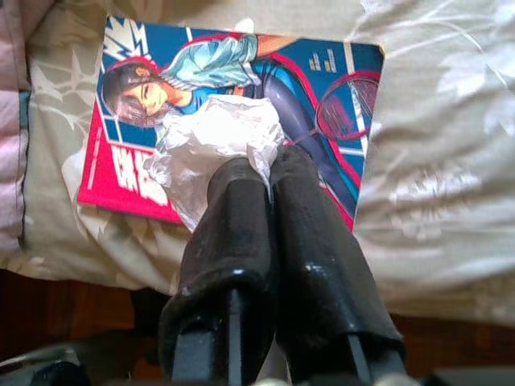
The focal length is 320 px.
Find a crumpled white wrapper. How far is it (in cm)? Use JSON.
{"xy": [208, 141], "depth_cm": 9.6}
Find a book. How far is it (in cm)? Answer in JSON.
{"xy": [337, 80], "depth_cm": 24.5}
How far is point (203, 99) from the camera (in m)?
0.254
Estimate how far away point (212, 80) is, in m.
0.254
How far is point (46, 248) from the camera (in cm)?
30.6
